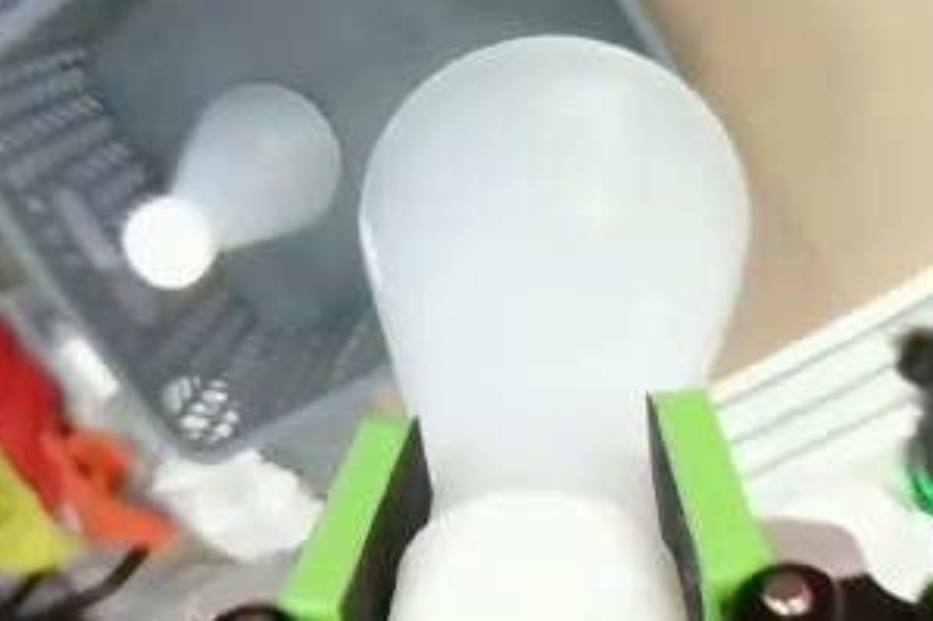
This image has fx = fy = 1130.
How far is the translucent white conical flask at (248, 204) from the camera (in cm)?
57.4
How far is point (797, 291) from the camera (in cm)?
58.1
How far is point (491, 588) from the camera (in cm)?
12.0
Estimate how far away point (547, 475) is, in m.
0.135
